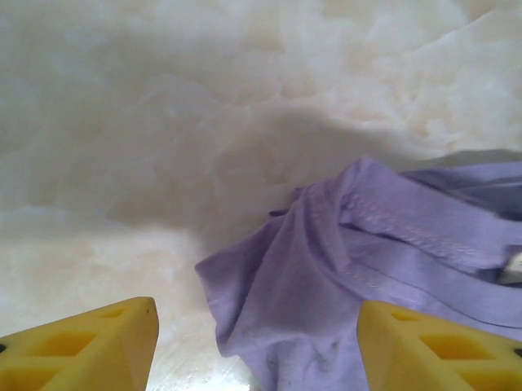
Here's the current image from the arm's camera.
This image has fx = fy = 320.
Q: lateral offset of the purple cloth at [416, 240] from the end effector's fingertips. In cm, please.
right 6.8 cm
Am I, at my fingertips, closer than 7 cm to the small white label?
nope
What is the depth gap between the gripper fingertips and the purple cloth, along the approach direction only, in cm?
~4.7 cm
